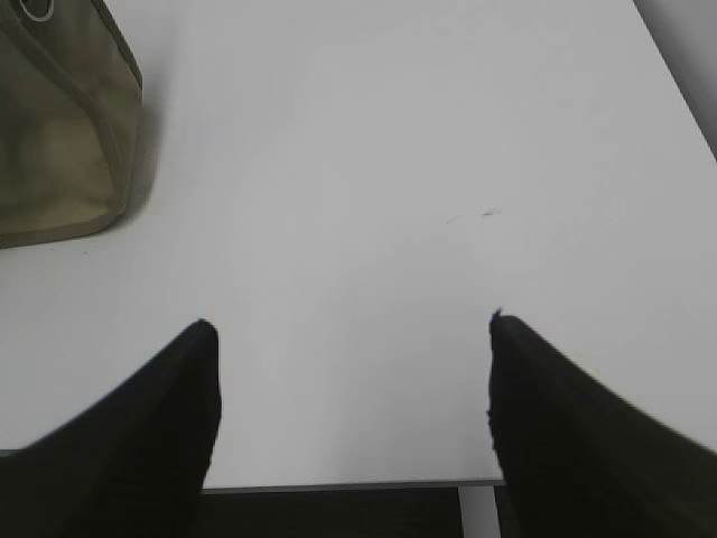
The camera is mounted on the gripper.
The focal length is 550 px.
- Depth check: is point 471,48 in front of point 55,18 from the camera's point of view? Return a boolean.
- False
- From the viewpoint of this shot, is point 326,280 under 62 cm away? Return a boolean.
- True
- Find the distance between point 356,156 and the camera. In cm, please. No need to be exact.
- 44 cm.
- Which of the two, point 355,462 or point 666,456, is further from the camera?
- Point 355,462.
